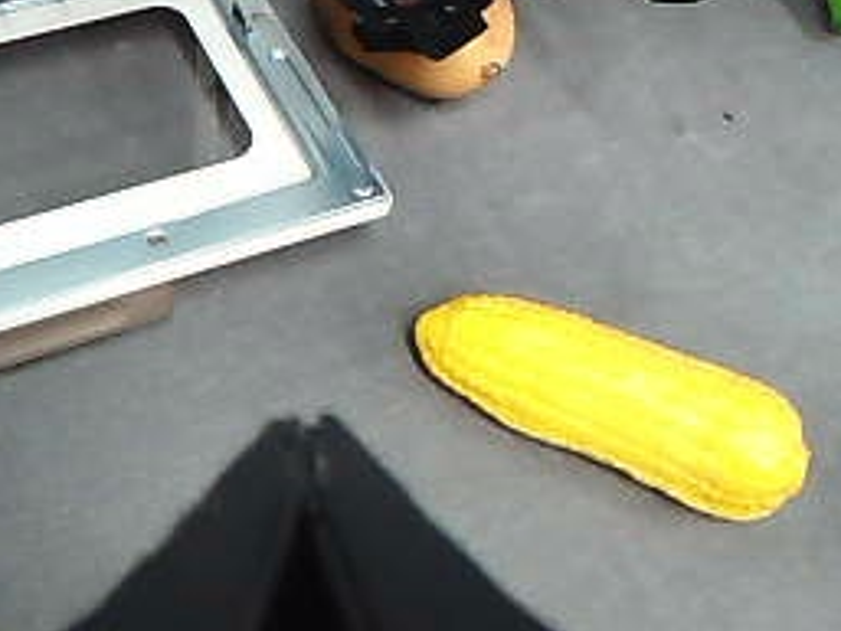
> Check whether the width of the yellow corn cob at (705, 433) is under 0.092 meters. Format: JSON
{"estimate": true}
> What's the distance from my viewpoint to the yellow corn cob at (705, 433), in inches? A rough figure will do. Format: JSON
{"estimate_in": 19}
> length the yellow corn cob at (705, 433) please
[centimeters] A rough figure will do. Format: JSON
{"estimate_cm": 13}
